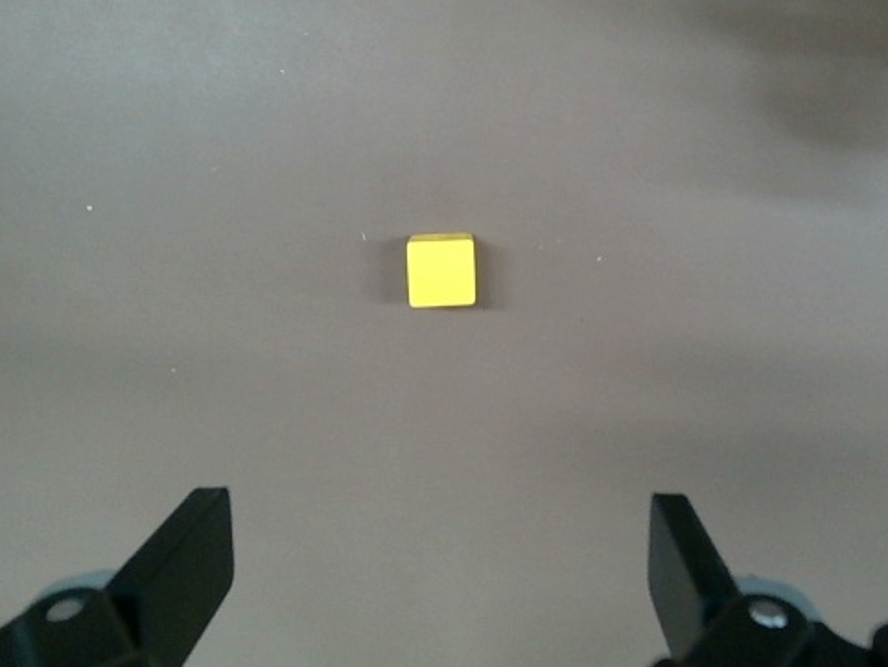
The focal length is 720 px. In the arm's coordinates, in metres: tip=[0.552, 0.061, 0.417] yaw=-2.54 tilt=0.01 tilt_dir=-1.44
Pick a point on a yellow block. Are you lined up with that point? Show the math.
Yellow block: pixel (443, 280)
Spot straight below the gripper: (472, 281)
Error right in the picture ~ -0.022 m
Error up in the picture ~ 0.000 m
Picture right, in the arm's axes = (cos(yaw), sin(yaw)) = (cos(-2.54), sin(-2.54)) = (-0.824, -0.566)
Picture up, in the arm's axes = (-sin(yaw), cos(yaw)) = (0.566, -0.824)
Move = error right * picture right + error up * picture up = -0.022 * (-0.824, -0.566) + 0.000 * (0.566, -0.824) = (0.018, 0.012) m
Target = tip + move = (0.552, 0.061) + (0.018, 0.012) = (0.570, 0.073) m
Distance to move = sqrt(0.018**2 + 0.012**2) = 0.022 m
Lined up (within 0.02 m)? 0.022 >= 0.02, so no
